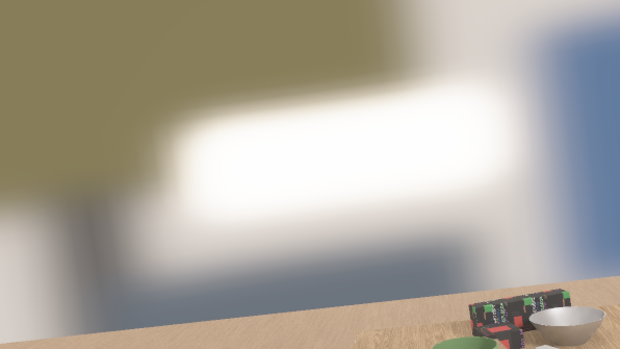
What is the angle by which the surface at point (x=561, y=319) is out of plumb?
38 deg
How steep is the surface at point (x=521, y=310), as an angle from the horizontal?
90 deg
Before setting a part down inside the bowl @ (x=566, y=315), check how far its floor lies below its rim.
38 mm
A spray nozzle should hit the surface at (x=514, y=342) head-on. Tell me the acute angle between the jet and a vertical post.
90 deg
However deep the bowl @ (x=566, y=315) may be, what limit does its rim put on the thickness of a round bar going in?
119 mm
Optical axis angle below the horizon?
1 deg
